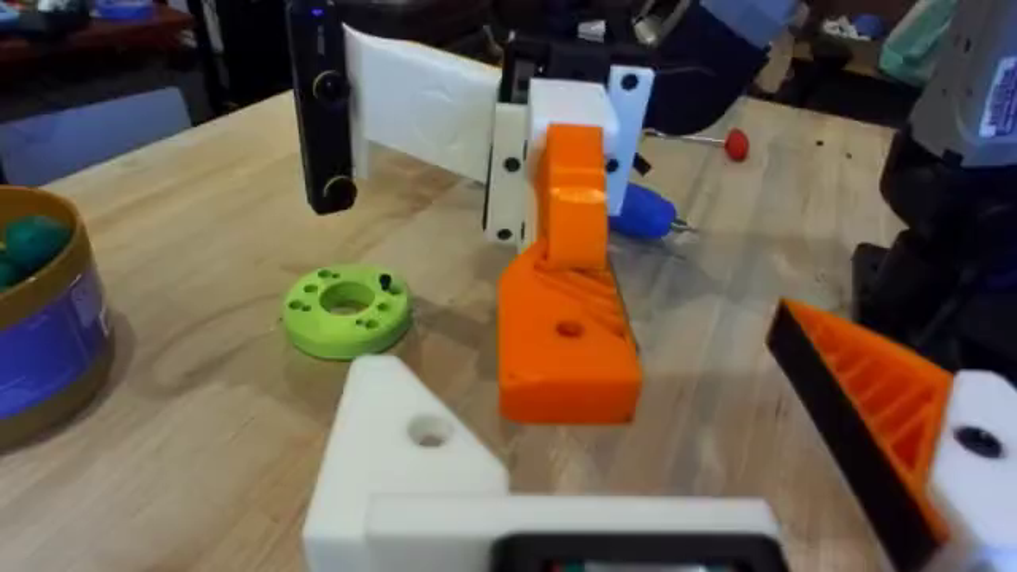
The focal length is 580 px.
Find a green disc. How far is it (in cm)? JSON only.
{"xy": [347, 307], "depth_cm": 43.1}
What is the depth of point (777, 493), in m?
0.33
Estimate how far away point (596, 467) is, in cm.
33.7
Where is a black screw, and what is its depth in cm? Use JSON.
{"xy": [979, 442], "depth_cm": 16.1}
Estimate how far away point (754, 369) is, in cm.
41.2
